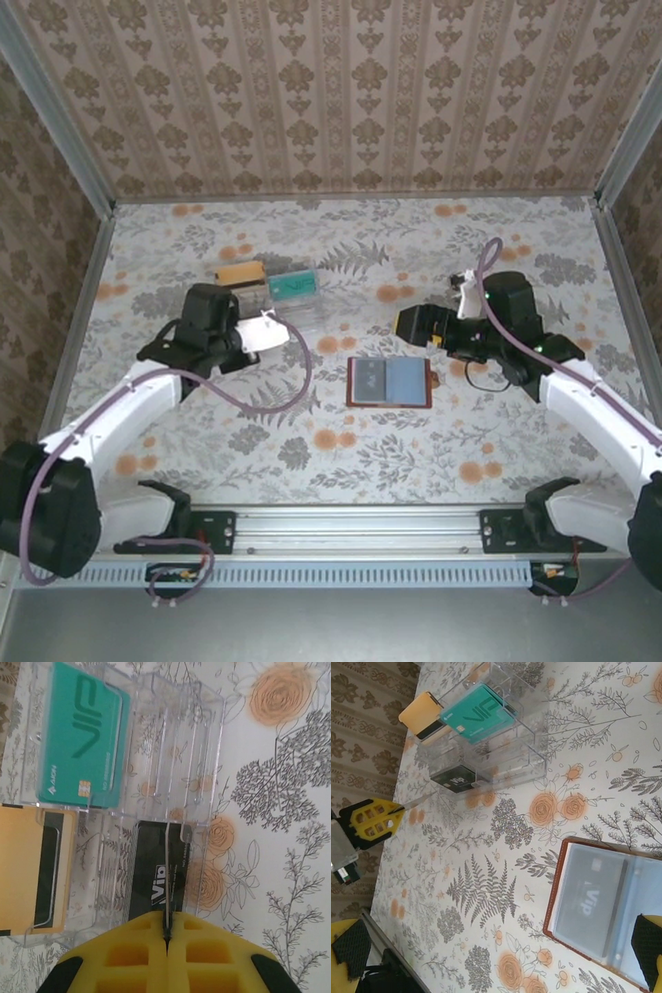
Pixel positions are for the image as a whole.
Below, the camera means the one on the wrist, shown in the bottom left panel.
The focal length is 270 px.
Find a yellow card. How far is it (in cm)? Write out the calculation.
Pixel: (11, 869)
Edges: (21, 934), (32, 806)
Size in the image = √((32 - 21)² + (934 - 806)²) = 128 px
Physical size ≈ 9.2 cm
Depth = focal length · physical size / size in the image = 270 · 9.2 / 128 = 19.4 cm
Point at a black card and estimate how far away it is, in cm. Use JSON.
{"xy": [153, 882], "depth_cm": 19.2}
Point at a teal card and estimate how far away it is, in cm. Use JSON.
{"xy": [87, 737], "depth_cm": 18.5}
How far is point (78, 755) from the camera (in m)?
0.183
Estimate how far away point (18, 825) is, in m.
0.182
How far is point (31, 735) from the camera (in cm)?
37.0
